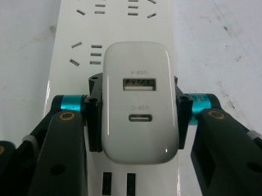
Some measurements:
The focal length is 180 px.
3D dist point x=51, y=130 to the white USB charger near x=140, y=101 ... 0.039 meters.
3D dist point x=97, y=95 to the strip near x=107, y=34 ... 0.063 meters.
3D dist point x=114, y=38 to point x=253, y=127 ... 0.131 meters.
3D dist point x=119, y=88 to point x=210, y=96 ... 0.046 meters.
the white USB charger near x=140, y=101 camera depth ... 0.080 meters.
